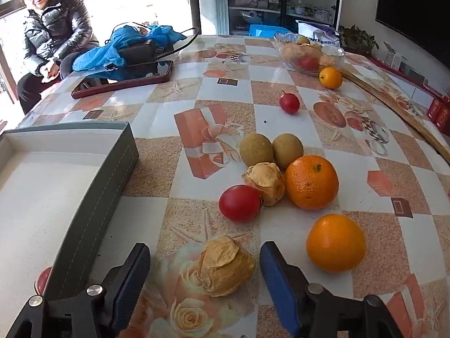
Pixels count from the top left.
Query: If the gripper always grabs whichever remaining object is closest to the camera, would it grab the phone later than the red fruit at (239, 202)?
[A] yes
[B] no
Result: A
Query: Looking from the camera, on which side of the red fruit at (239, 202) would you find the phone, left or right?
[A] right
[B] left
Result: B
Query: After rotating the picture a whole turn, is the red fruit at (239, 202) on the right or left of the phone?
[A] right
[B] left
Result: A
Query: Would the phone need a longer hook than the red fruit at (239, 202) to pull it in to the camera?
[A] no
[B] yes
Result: B
